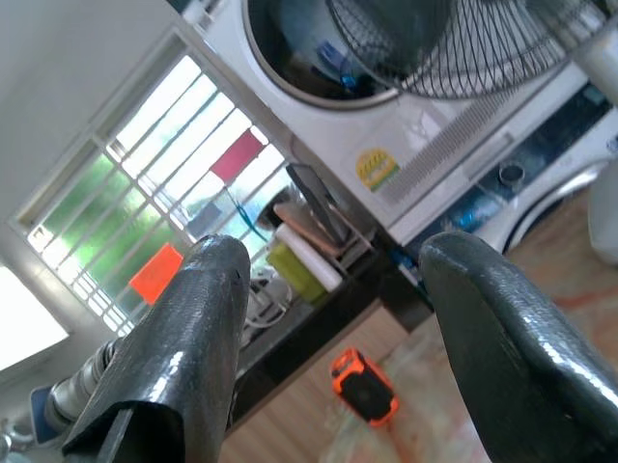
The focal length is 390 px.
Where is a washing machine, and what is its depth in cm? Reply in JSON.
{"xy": [406, 135], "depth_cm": 85.1}
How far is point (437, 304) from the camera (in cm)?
9.8
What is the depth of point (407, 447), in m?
0.443
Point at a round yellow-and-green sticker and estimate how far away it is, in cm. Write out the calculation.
Position in the image: (377, 170)
Edges: (360, 179), (389, 152)
Span in pixels = √((389 - 360)² + (179 - 152)²) = 40 px
Actual span ≈ 8.7 cm
Distance from the camera = focal length × actual span / span in pixels = 390 × 8.7 / 40 = 84.8 cm
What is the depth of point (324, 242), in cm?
105.2
